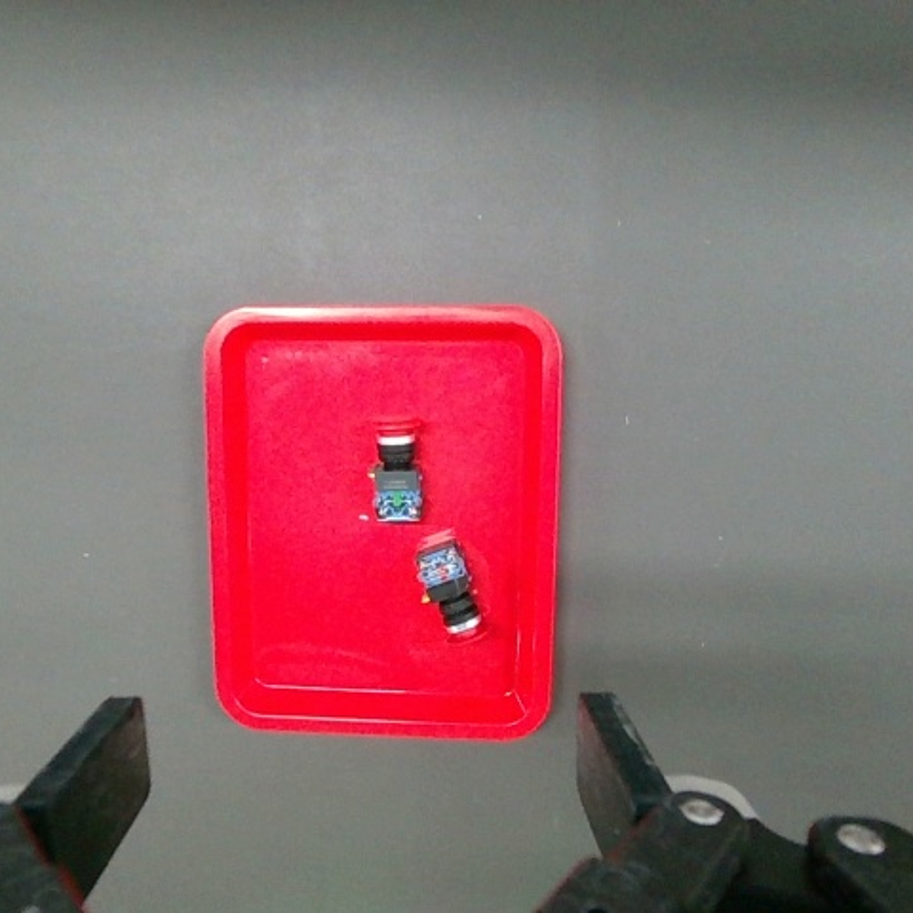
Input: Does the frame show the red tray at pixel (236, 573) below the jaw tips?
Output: no
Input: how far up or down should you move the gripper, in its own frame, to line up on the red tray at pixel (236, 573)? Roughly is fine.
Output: down 0.06 m
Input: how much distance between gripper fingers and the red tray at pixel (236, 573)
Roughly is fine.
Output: 0.45 m
